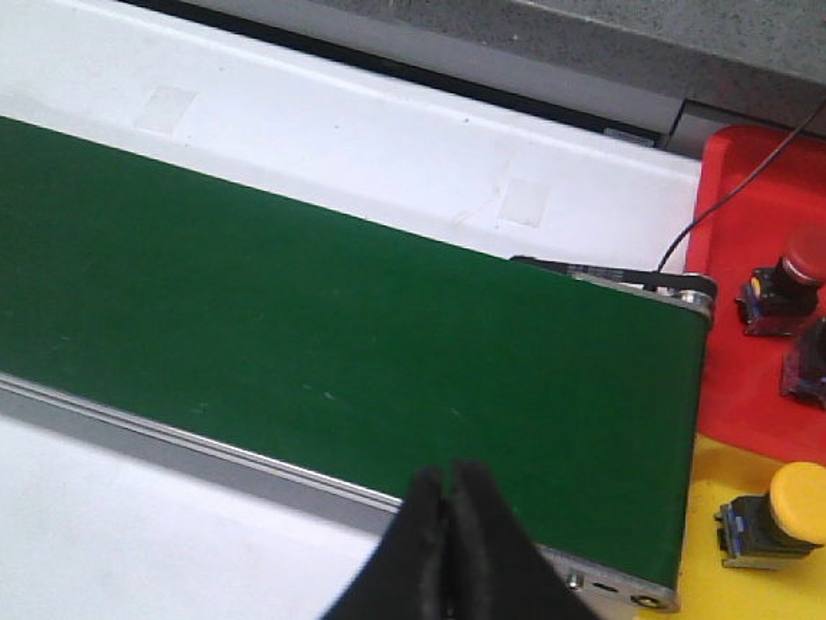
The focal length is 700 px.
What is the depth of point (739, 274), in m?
0.482
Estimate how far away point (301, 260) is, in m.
0.380
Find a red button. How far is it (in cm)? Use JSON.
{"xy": [816, 251], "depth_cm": 39.8}
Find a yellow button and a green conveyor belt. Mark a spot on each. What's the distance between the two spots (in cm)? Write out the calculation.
Yellow button: at (810, 501), depth ≈ 32.2 cm
Green conveyor belt: at (354, 350), depth ≈ 35.5 cm
Difference in the image plane ≈ 22.1 cm
Depth difference = 35.5 - 32.2 = 3.3 cm
Total distance = √(difference in the image plane² + depth difference²) = √(22.1² + 3.3²) = 22.3 cm
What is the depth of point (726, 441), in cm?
38.4
